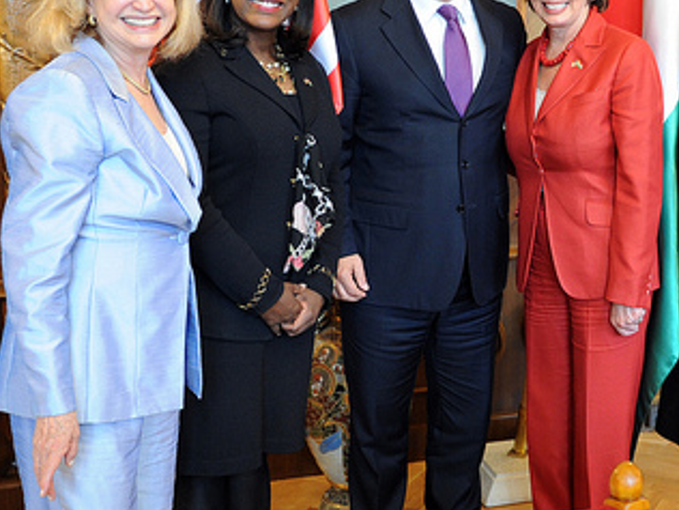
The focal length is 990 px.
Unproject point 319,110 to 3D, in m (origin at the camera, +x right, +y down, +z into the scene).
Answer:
(-0.05, -0.34, 2.30)

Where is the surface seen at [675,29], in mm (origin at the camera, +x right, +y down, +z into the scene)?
(932, -627, 2732)

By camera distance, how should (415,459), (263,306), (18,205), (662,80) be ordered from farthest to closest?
(415,459) > (662,80) > (263,306) > (18,205)

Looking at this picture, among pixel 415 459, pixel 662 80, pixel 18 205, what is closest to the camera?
pixel 18 205

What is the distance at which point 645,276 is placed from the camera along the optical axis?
2.42 m

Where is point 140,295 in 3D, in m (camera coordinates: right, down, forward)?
(-0.38, 0.08, 1.88)

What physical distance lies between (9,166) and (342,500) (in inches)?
75.6

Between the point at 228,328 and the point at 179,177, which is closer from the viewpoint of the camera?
the point at 179,177

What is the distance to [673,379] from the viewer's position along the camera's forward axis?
8.89ft

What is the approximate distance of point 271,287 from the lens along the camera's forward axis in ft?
7.20

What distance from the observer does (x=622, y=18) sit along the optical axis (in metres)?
2.92

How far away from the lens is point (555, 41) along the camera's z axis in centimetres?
249

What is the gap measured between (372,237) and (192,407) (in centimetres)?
65

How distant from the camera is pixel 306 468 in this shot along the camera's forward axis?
3816mm

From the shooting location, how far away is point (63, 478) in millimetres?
1871

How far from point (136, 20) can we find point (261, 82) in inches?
15.7

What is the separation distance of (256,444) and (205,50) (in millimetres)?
904

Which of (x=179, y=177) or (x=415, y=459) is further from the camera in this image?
(x=415, y=459)

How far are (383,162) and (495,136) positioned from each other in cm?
31

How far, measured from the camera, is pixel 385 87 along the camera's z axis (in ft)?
8.15

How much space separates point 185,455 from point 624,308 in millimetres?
1105

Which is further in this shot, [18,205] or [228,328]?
[228,328]

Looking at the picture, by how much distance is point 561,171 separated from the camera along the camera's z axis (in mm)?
2467
